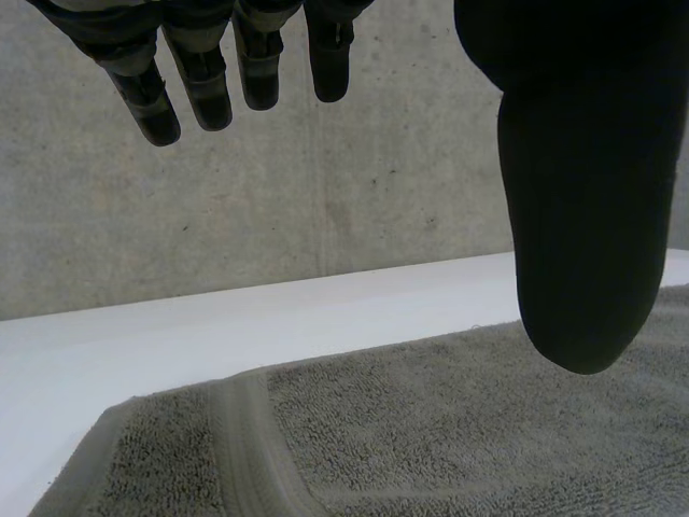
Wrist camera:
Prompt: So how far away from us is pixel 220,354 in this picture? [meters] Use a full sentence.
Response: From the lens, pixel 220,354 is about 0.41 m away.

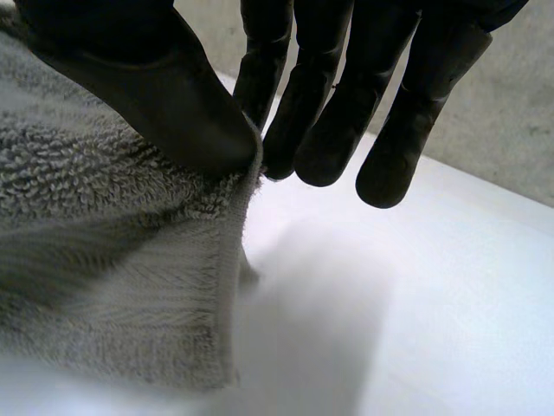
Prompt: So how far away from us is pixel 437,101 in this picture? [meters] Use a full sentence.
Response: From the lens, pixel 437,101 is about 0.11 m away.

